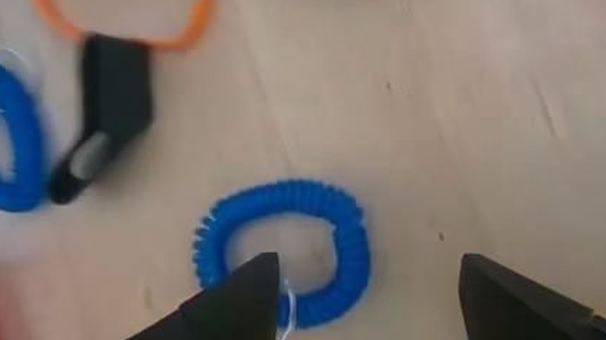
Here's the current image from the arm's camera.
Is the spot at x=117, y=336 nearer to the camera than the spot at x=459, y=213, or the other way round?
spot at x=459, y=213
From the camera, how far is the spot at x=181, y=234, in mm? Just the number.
157
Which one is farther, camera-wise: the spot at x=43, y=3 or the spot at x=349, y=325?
spot at x=43, y=3
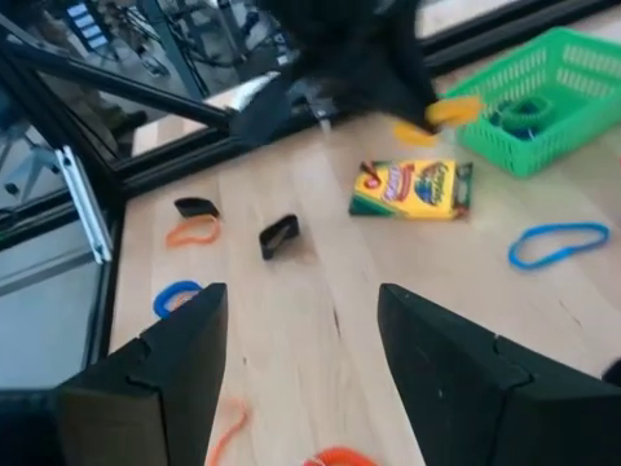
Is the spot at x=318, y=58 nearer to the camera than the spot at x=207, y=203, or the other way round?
spot at x=318, y=58
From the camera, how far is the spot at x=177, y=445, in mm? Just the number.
63
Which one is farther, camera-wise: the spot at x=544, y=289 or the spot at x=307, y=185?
spot at x=307, y=185
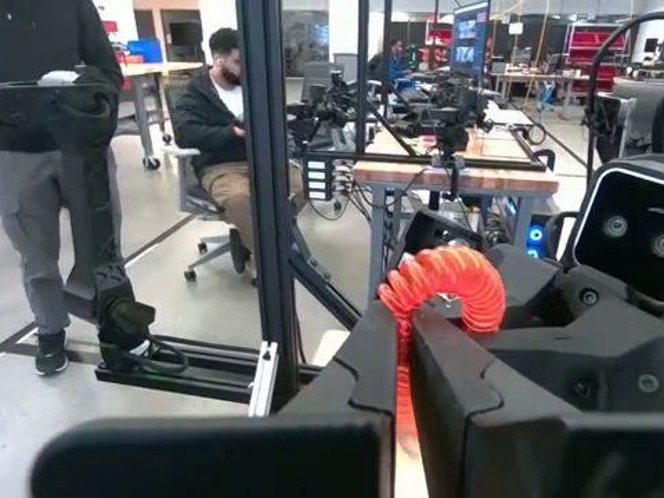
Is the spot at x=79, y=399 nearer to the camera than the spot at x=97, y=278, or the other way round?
spot at x=97, y=278
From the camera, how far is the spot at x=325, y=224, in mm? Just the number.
3267
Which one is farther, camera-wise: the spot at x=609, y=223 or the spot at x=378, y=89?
spot at x=378, y=89
